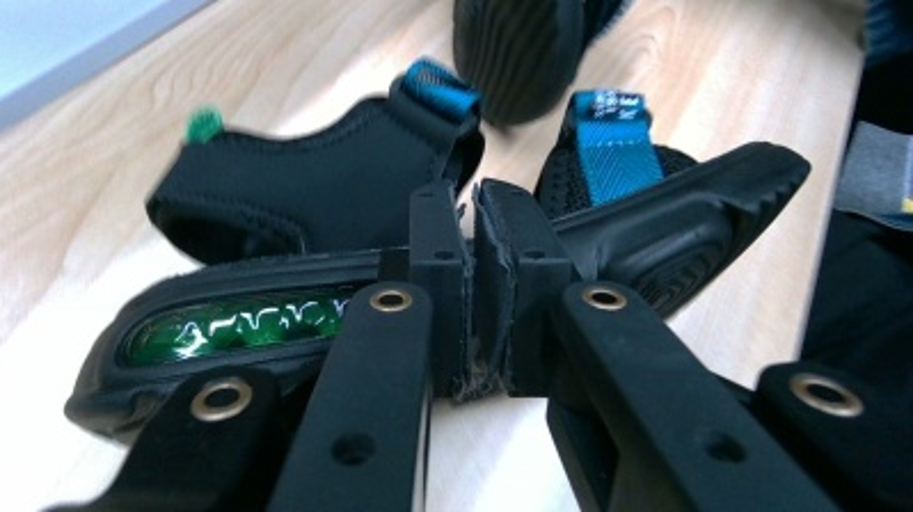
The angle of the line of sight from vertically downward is 30 deg.
